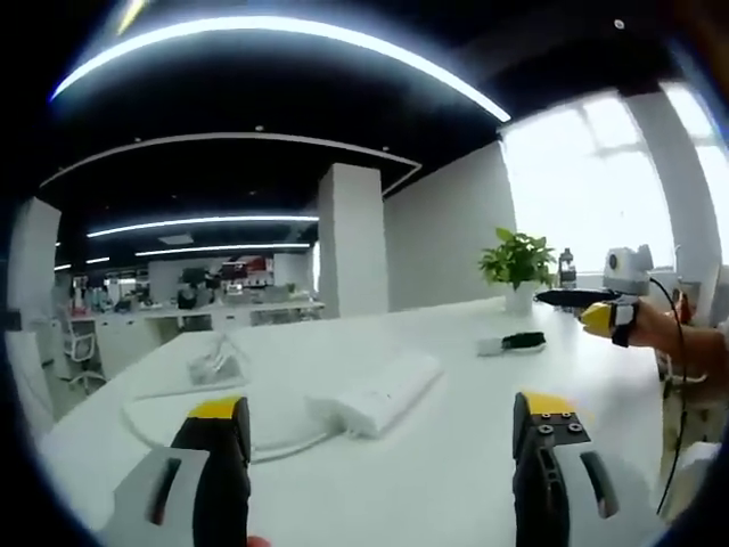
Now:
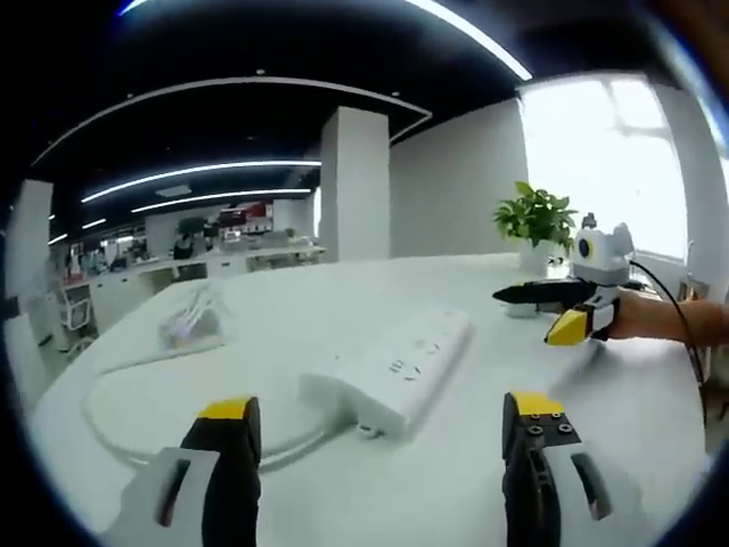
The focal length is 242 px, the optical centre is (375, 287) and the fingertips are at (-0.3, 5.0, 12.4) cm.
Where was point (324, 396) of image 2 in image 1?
[323, 412]
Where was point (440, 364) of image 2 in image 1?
[412, 390]
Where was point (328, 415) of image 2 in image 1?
[325, 424]
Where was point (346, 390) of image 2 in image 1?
[339, 405]
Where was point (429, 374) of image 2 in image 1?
[403, 396]
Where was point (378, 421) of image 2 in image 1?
[360, 426]
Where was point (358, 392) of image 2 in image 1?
[346, 406]
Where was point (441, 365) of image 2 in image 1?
[413, 391]
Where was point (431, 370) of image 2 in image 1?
[404, 394]
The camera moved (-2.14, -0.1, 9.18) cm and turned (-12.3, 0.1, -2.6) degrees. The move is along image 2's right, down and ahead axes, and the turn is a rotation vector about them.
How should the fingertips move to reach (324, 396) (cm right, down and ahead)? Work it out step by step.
Match in image 1: (323, 412)
Lens distortion: too large to triangulate
Depth ~ 16.5 cm
Right of the camera ~ -3.9 cm
Down from the camera ~ 8.1 cm
Offset = (right, down, depth) - fingertips = (-3.9, 8.1, 16.5) - (-0.3, 5.0, 12.4) = (-3.6, 3.1, 4.1) cm
Between the fingers? no
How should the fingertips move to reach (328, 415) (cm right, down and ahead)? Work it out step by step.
Match in image 1: (325, 424)
Lens distortion: too large to triangulate
Depth ~ 15.8 cm
Right of the camera ~ -3.5 cm
Down from the camera ~ 9.4 cm
Offset = (right, down, depth) - fingertips = (-3.5, 9.4, 15.8) - (-0.3, 5.0, 12.4) = (-3.2, 4.4, 3.4) cm
Between the fingers? no
